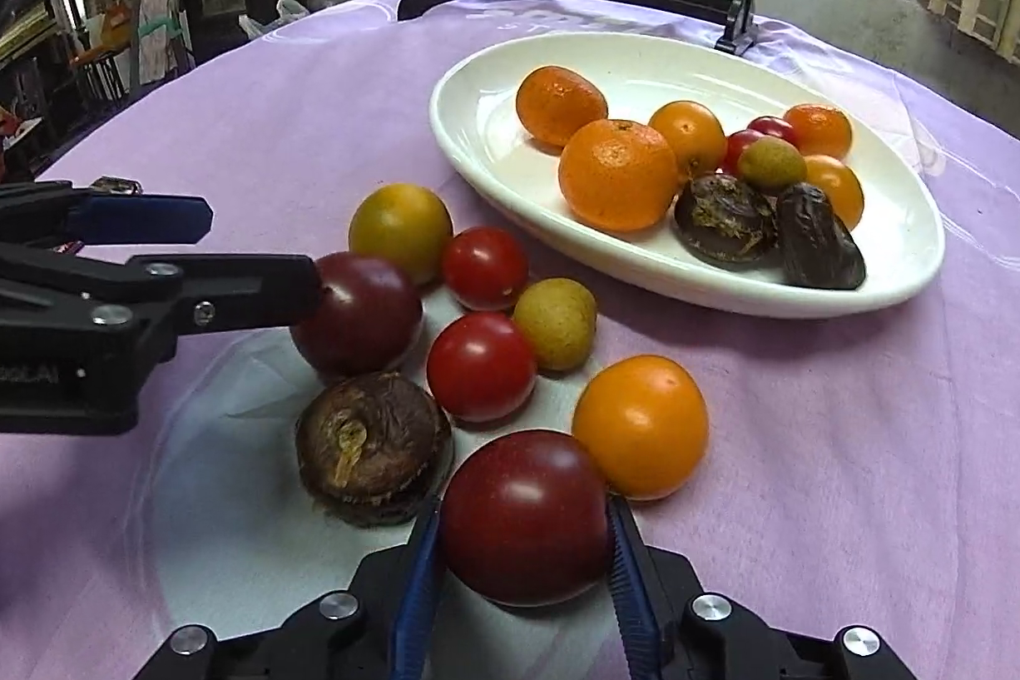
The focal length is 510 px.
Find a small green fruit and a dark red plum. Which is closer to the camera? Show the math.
Small green fruit: pixel (554, 324), depth ≈ 14.5 cm
Dark red plum: pixel (524, 522), depth ≈ 9.5 cm
Comparison: 9.5 < 14.5
Closer to the camera: dark red plum
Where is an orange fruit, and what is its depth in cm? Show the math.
Position in the image: (641, 427)
Opposite edges: (606, 367), (686, 483)
Size in pixels = √((686 - 606)² + (483 - 367)²) = 141 px
Real size ≈ 3.5 cm
Depth = focal length · real size / size in pixels = 510 · 3.5 / 141 = 12.7 cm
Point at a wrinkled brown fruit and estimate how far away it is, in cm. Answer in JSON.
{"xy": [373, 449], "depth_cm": 11.9}
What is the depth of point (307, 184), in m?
0.226
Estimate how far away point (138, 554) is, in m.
0.115
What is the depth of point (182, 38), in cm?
116.6
